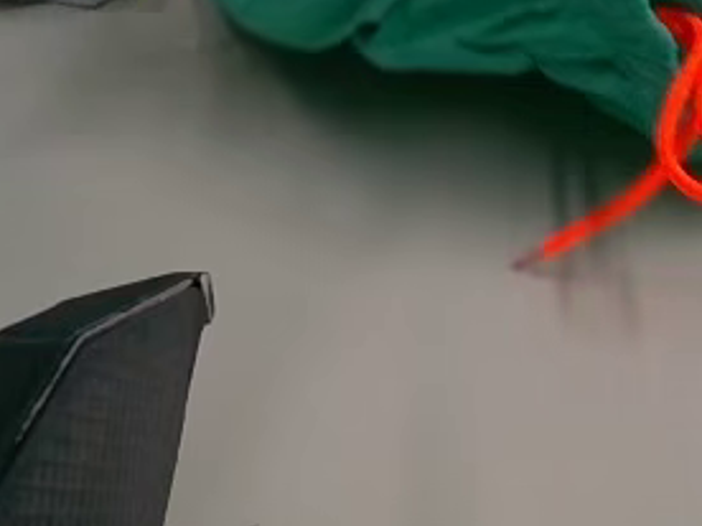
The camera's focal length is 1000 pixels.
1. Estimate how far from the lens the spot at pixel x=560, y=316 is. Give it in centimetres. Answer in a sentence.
The spot at pixel x=560, y=316 appears at a camera distance of 31.0 cm.
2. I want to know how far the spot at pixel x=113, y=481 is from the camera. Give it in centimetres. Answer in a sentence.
Seen from the camera, the spot at pixel x=113, y=481 lies at a depth of 8.0 cm.
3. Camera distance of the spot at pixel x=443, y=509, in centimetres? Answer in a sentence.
From the lens, the spot at pixel x=443, y=509 is about 24.4 cm away.
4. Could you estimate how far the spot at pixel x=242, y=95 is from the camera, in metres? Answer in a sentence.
The spot at pixel x=242, y=95 is at a depth of 0.415 m.
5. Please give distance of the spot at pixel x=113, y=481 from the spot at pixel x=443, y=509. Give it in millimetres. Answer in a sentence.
A string stretched from the spot at pixel x=113, y=481 to the spot at pixel x=443, y=509 would measure 175 mm.
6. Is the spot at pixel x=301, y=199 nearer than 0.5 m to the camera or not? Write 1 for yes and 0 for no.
1
